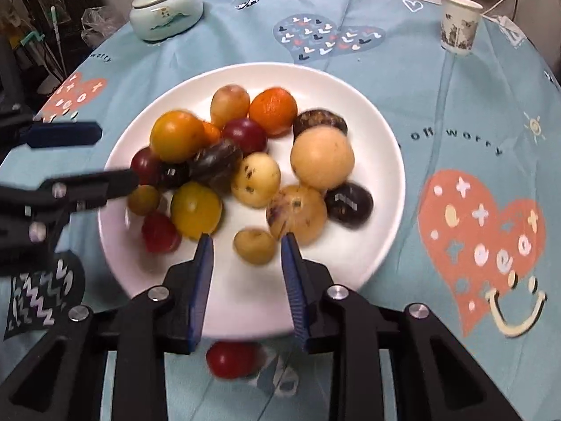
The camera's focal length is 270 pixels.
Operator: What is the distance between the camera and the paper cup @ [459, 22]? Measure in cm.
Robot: about 25.1 centimetres
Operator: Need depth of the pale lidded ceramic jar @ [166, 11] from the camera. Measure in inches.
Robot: about 14.9 inches
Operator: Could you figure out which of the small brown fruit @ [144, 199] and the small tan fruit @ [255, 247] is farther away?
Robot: the small brown fruit
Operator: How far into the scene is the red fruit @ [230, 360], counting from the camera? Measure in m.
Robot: about 0.139 metres
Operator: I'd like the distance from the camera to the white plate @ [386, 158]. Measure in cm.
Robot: about 19.2 centimetres
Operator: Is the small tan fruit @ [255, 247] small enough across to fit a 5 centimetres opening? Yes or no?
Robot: yes
